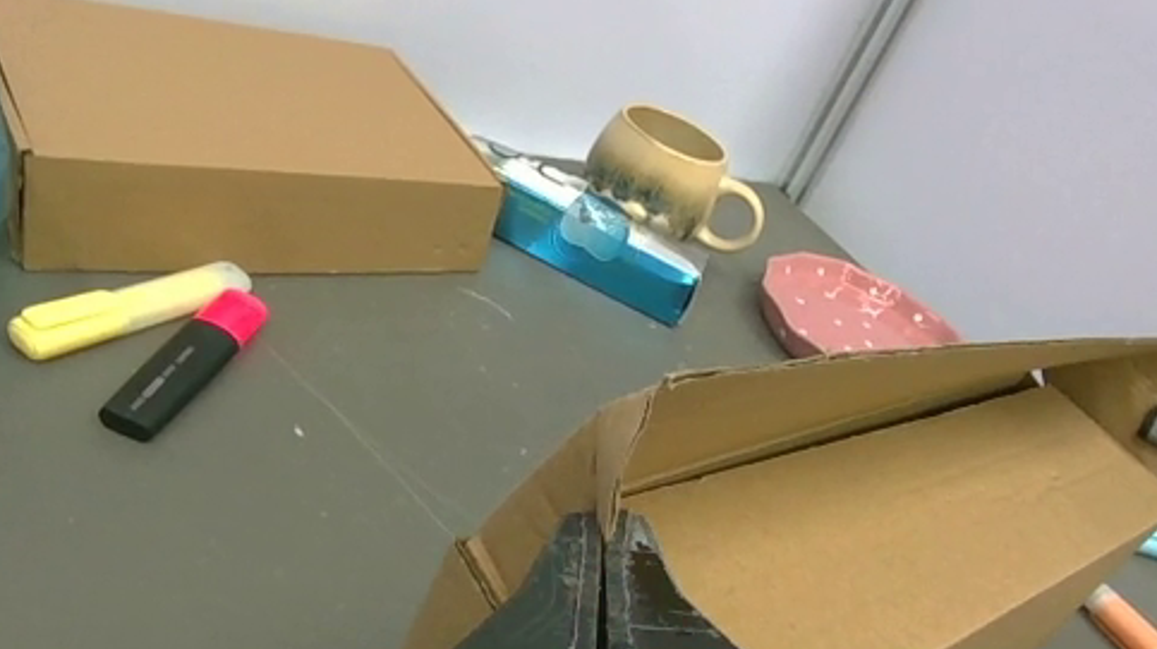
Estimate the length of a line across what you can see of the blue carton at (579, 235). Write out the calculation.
Real size ≈ 5.6 cm
Opposite edges: (562, 269), (600, 197)
Apparent size = √((600 − 562)² + (269 − 197)²) = 81 px
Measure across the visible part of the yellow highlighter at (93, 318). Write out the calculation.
Real size ≈ 11.7 cm
Opposite edges: (9, 339), (249, 280)
Apparent size = √((249 − 9)² + (339 − 280)²) = 247 px
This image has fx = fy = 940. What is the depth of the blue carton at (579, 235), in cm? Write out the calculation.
Distance from the camera = focal length × real size / apparent size = 940 × 5.6 / 81 = 65.0 cm
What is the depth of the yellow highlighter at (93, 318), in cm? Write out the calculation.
Distance from the camera = focal length × real size / apparent size = 940 × 11.7 / 247 = 44.5 cm
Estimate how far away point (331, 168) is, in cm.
50.6
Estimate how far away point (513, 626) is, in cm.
9.8
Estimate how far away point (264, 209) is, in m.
0.49
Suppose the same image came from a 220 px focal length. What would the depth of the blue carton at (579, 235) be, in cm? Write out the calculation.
Distance from the camera = focal length × real size / apparent size = 220 × 5.6 / 81 = 15.2 cm
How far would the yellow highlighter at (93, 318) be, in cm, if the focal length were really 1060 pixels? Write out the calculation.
Distance from the camera = focal length × real size / apparent size = 1060 × 11.7 / 247 = 50.2 cm
